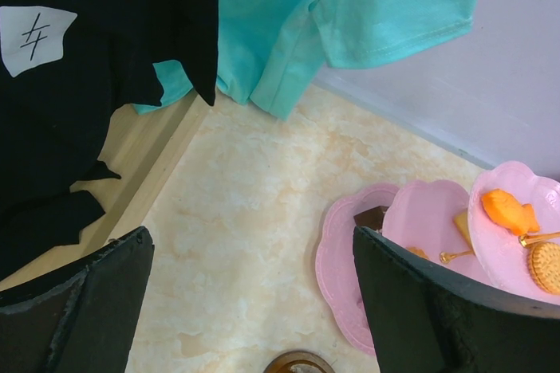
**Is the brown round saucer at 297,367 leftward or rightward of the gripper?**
right

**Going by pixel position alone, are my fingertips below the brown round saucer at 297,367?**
no

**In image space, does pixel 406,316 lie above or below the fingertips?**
below

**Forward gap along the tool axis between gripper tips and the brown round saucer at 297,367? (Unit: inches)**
1.1

